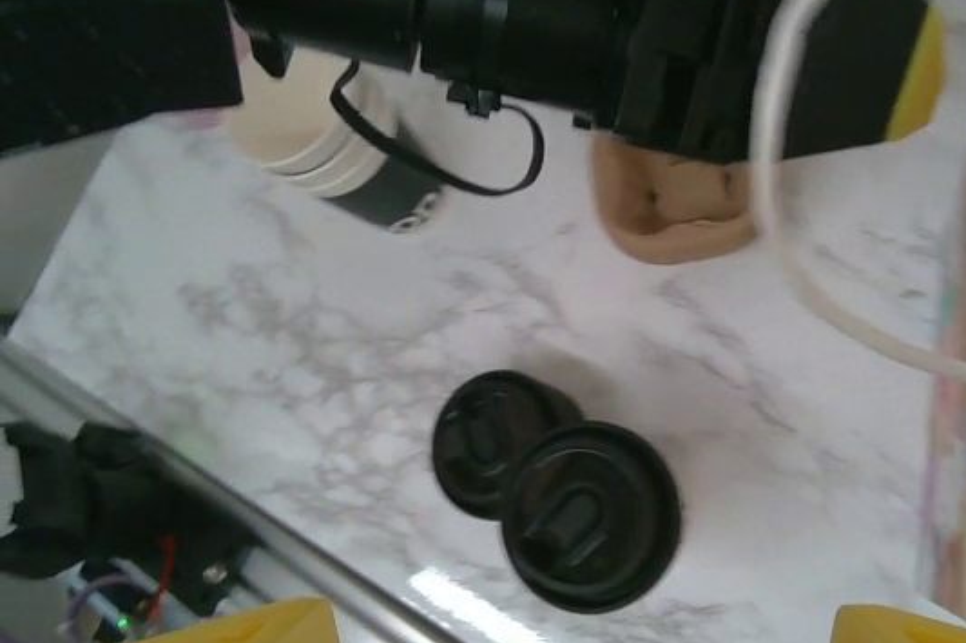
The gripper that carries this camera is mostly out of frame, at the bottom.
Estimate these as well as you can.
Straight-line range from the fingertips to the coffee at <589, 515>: 23.0 cm.
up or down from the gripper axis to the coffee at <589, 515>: Down.
